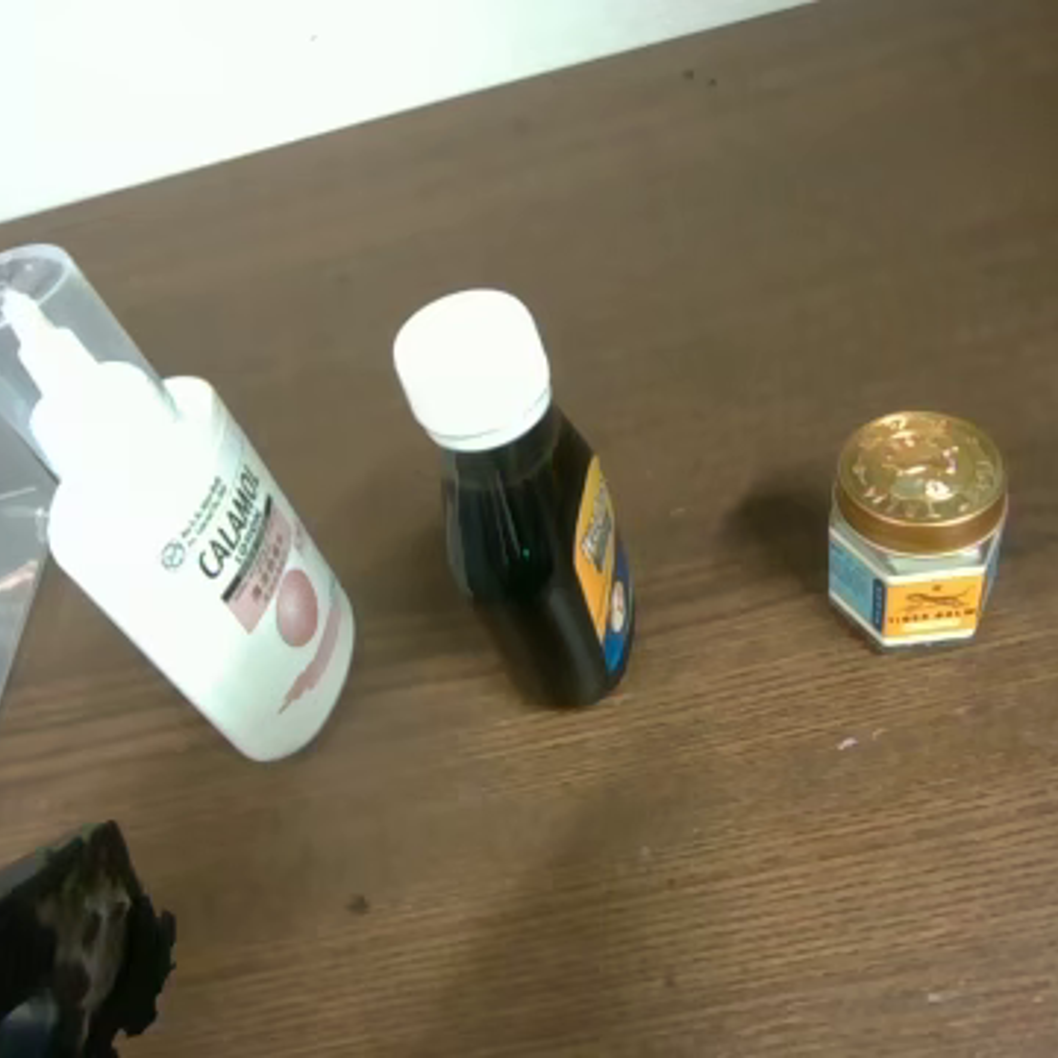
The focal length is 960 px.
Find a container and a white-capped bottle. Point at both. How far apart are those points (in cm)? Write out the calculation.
Container: at (915, 512), depth: about 21.7 cm
White-capped bottle: at (183, 548), depth: about 21.3 cm
Difference in the image plane: about 16.5 cm
Depth difference = 21.7 - 21.3 = 0.4 cm
Straight-line distance = sqrt(difference in the image plane^2 + depth difference^2) = sqrt(16.5^2 + 0.4^2) = 16.5 cm
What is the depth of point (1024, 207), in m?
0.38
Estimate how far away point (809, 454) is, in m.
0.31
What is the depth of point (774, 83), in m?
0.49
